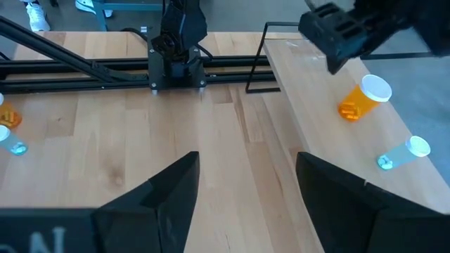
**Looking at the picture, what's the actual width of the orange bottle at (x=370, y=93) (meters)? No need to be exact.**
Approximately 0.04 meters.

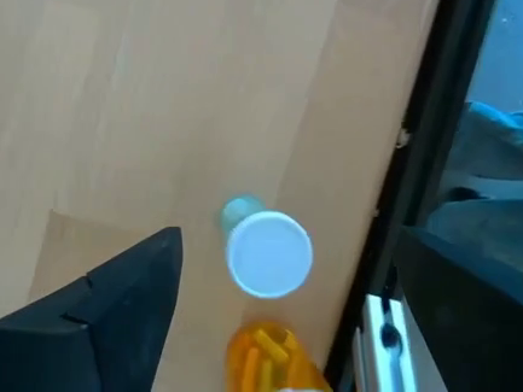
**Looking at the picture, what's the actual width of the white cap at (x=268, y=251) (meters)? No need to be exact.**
Approximately 0.03 meters.

